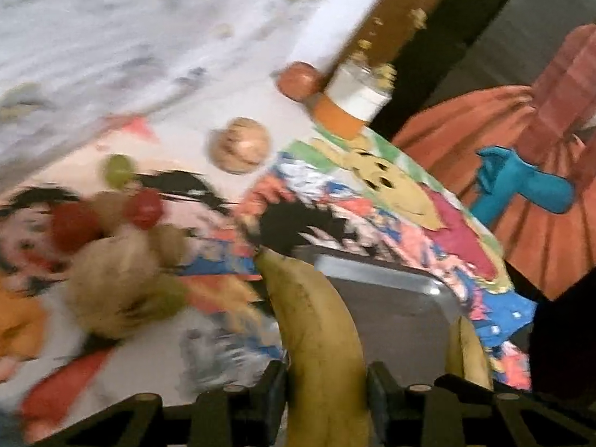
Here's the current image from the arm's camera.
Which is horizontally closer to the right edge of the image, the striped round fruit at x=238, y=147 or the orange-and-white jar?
The orange-and-white jar
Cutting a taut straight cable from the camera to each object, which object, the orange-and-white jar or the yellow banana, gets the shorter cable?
The yellow banana
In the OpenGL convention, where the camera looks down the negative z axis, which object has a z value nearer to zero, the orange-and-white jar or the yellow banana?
The yellow banana
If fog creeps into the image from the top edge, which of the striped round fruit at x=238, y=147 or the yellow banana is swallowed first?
The striped round fruit
